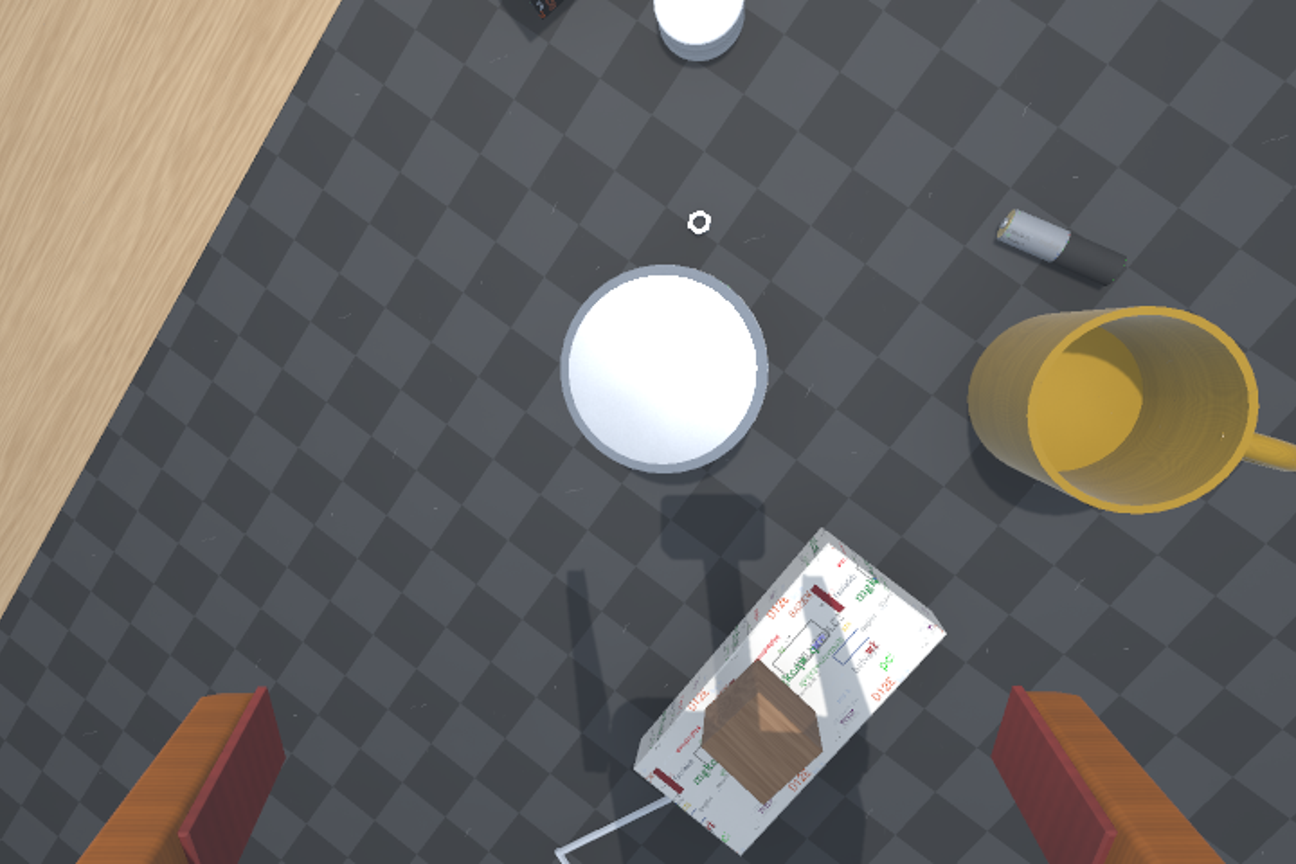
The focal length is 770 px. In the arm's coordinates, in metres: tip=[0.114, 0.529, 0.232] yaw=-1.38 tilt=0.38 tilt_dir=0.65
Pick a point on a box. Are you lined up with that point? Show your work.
Box: at (818, 654)
Going straight down, the gripper lands at: (717, 437)
Offset right in the picture: about 0.047 m
Offset up in the picture: about -0.095 m
Picture right, in the arm's axes = (cos(yaw), sin(yaw)) = (cos(-1.38), sin(-1.38)) = (0.190, -0.982)
Picture up, in the arm's axes = (-sin(yaw), cos(yaw)) = (0.982, 0.190)
Move = offset right * picture right + offset up * picture up = 0.047 * (0.190, -0.982) + (-0.095) * (0.982, 0.190) = (-0.084, -0.064) m
Target = tip + move = (0.114, 0.529) + (-0.084, -0.064) = (0.030, 0.465) m
Distance to move = sqrt((-0.084)^2 + (-0.064)^2) = 0.106 m
Lined up (within 0.02 m)? 0.106 >= 0.02, so no
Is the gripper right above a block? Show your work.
Block: at (760, 731)
Going straight down, the gripper lands at: (717, 437)
Offset right in the picture: about 0.021 m
Offset up in the picture: about -0.116 m
Picture right, in the arm's axes = (cos(yaw), sin(yaw)) = (cos(-1.38), sin(-1.38)) = (0.190, -0.982)
Picture up, in the arm's axes = (-sin(yaw), cos(yaw)) = (0.982, 0.190)
Move = offset right * picture right + offset up * picture up = 0.021 * (0.190, -0.982) + (-0.116) * (0.982, 0.190) = (-0.110, -0.043) m
Target = tip + move = (0.114, 0.529) + (-0.110, -0.043) = (0.004, 0.486) m
Distance to move = sqrt((-0.110)^2 + (-0.043)^2) = 0.118 m
Lined up (within 0.02 m)? 0.118 >= 0.02, so no
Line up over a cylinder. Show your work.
Cylinder: at (699, 26)
Going straight down, the gripper lands at: (717, 437)
Offset right in the picture: about -0.009 m
Offset up in the picture: about 0.184 m
Picture right, in the arm's axes = (cos(yaw), sin(yaw)) = (cos(-1.38), sin(-1.38)) = (0.190, -0.982)
Picture up, in the arm's axes = (-sin(yaw), cos(yaw)) = (0.982, 0.190)
Move = offset right * picture right + offset up * picture up = -0.009 * (0.190, -0.982) + 0.184 * (0.982, 0.190) = (0.179, 0.044) m
Target = tip + move = (0.114, 0.529) + (0.179, 0.044) = (0.293, 0.573) m
Distance to move = sqrt(0.179^2 + 0.044^2) = 0.184 m
Lined up to begin with (within 0.02 m)? 0.184 >= 0.02, so no
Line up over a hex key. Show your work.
Hex key: at (609, 828)
Going straight down, the gripper lands at: (717, 437)
Offset right in the picture: about -0.055 m
Offset up in the picture: about -0.210 m
Picture right, in the arm's axes = (cos(yaw), sin(yaw)) = (cos(-1.38), sin(-1.38)) = (0.190, -0.982)
Picture up, in the arm's axes = (-sin(yaw), cos(yaw)) = (0.982, 0.190)
Move = offset right * picture right + offset up * picture up = -0.055 * (0.190, -0.982) + (-0.210) * (0.982, 0.190) = (-0.217, 0.014) m
Target = tip + move = (0.114, 0.529) + (-0.217, 0.014) = (-0.103, 0.543) m
Distance to move = sqrt((-0.217)^2 + 0.014^2) = 0.217 m
Lined up to begin with (within 0.02 m)? 0.217 >= 0.02, so no
